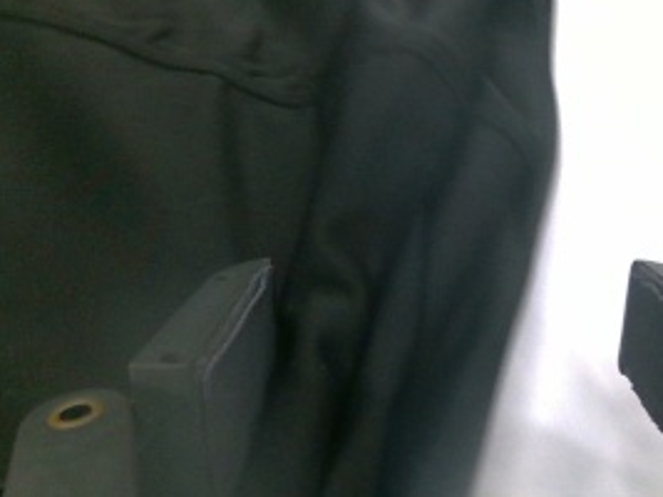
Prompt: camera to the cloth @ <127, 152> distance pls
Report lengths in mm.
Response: 164 millimetres

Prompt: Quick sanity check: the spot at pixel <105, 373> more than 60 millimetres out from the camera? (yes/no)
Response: Yes

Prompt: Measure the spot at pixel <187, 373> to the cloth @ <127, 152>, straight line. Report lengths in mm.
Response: 113 millimetres

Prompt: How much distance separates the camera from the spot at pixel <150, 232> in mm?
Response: 157 millimetres

